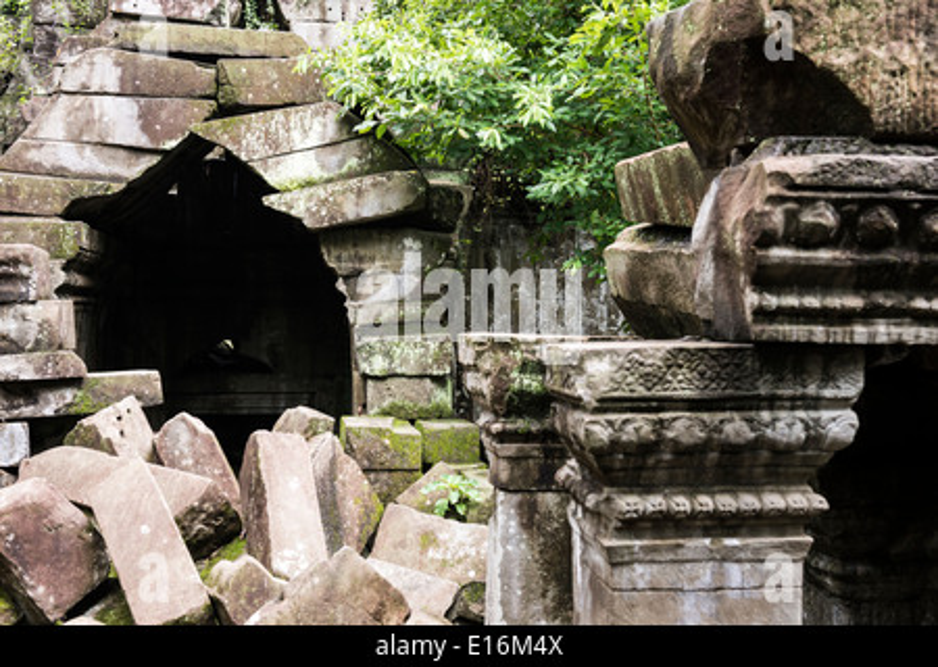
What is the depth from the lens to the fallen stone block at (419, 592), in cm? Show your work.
Edges: (367, 561), (459, 588)
True size across the view ≈ 40.6 cm
Size in pixels = √((459 - 367)² + (588 - 561)²) = 96 px
Focal length ≈ 840 px
Depth = focal length · true size / size in pixels = 840 · 40.6 / 96 = 355.2 cm
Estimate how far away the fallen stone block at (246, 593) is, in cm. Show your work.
Edges: (223, 623), (283, 580)
True size across the view ≈ 28.2 cm
Size in pixels = √((283 - 223)² + (623 - 580)²) = 74 px
Depth = focal length · true size / size in pixels = 840 · 28.2 / 74 = 320.1 cm
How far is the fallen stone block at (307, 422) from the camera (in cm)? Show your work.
Edges: (278, 417), (334, 430)
True size across the view ≈ 36.1 cm
Size in pixels = √((334 - 278)² + (430 - 417)²) = 57 px
Depth = focal length · true size / size in pixels = 840 · 36.1 / 57 = 532.0 cm
